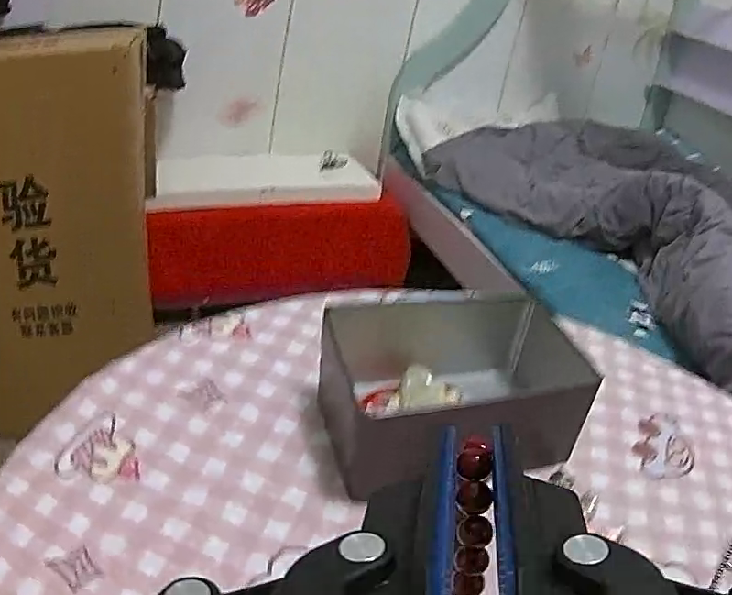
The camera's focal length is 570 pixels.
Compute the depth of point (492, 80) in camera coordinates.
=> The camera is 1840 millimeters from point (492, 80).
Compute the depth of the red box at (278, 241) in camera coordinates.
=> The camera is 1521 millimeters from the red box at (278, 241).
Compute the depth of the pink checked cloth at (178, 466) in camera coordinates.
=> The camera is 297 millimeters from the pink checked cloth at (178, 466).
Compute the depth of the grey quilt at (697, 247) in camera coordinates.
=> The camera is 981 millimeters from the grey quilt at (697, 247).
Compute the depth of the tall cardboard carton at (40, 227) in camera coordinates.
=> The camera is 937 millimeters from the tall cardboard carton at (40, 227).
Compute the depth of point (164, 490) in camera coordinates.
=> The camera is 281 millimeters from point (164, 490).
